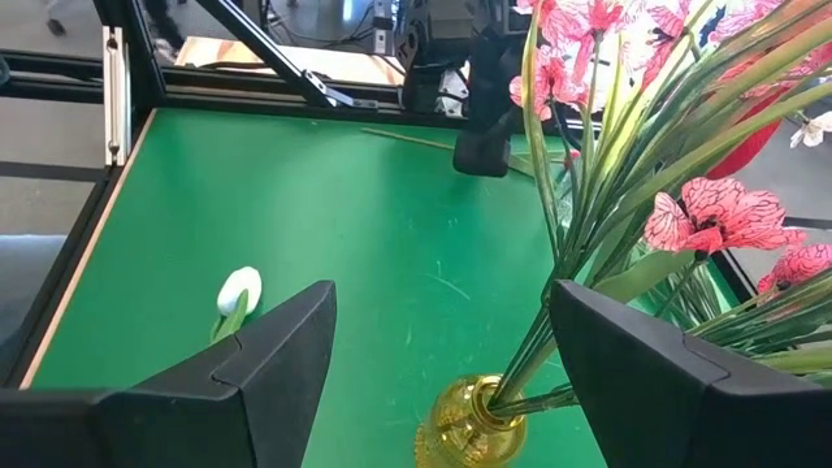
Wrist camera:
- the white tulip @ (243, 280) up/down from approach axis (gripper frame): 4.6 inches down
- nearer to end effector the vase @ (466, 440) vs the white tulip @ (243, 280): vase
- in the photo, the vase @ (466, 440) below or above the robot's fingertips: below
